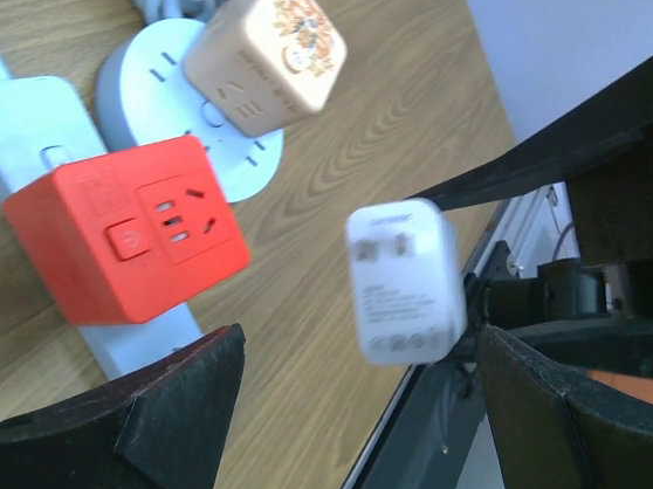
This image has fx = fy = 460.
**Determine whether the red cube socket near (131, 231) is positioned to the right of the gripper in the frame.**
nope

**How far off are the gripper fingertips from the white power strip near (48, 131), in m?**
0.17 m

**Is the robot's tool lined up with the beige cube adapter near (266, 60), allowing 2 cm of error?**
nope

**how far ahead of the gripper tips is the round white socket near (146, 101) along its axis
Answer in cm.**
13 cm

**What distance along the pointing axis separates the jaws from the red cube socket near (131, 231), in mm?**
34 mm

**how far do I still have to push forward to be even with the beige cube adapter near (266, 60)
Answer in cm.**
14 cm

